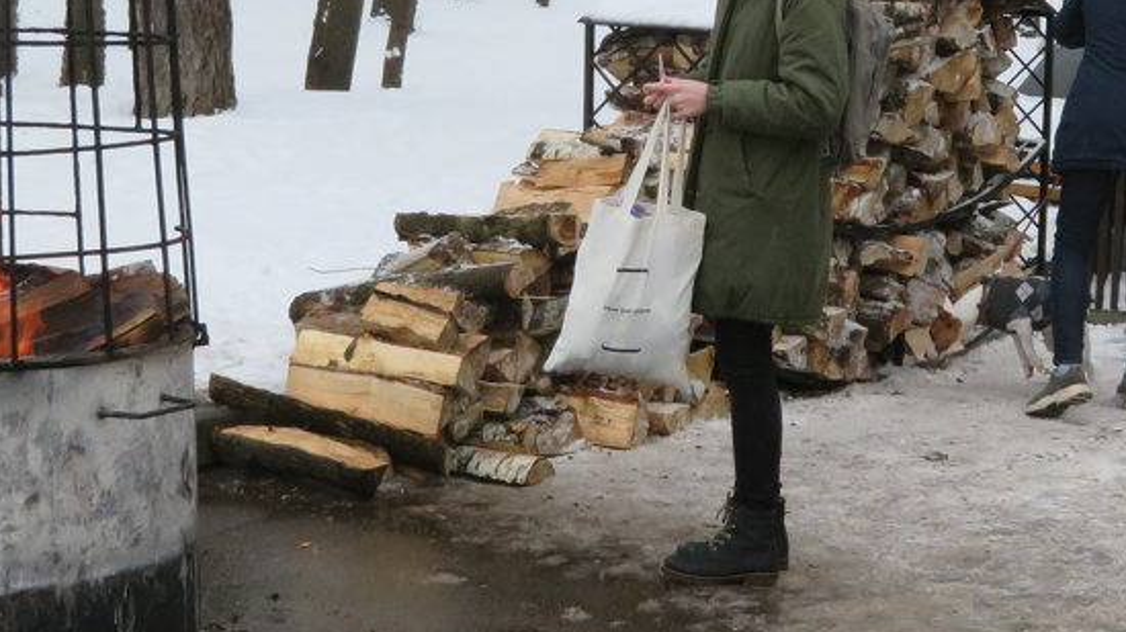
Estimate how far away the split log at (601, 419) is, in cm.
680.5
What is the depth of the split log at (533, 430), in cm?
666.8
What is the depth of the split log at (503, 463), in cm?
639.5
